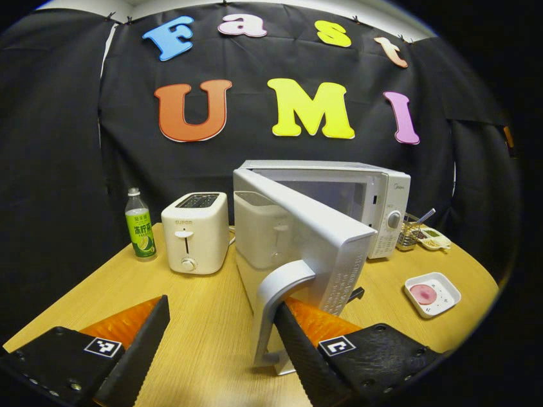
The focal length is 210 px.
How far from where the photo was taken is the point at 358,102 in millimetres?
761

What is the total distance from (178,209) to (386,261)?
53.1 centimetres

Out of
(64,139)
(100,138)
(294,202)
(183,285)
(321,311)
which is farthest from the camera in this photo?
(100,138)

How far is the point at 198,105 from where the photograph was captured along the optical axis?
65.9 centimetres

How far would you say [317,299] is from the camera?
0.121 m

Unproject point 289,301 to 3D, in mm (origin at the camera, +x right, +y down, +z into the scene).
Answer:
(16, 74, 124)

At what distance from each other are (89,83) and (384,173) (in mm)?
1056

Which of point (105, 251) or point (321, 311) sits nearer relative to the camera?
point (321, 311)

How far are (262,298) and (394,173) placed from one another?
42.8 cm

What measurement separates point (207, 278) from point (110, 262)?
26.1 centimetres

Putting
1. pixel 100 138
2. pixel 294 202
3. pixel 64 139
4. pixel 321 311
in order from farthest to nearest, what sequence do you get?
1. pixel 100 138
2. pixel 64 139
3. pixel 294 202
4. pixel 321 311

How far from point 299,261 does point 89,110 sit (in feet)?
2.925

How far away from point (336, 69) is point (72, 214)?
1281 millimetres

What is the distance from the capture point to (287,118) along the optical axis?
73.7 cm

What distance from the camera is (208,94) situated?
0.657 m

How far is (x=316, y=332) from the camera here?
0.089 meters

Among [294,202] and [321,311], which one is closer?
[321,311]

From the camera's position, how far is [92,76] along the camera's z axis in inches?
17.04

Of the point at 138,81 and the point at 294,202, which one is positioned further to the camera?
the point at 138,81

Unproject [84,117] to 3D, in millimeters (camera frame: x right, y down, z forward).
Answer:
(-664, -386, 462)

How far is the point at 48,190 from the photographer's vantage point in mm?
372

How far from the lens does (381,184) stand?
0.422 meters

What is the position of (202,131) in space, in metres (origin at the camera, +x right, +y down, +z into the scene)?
(-0.239, -0.305, 0.683)
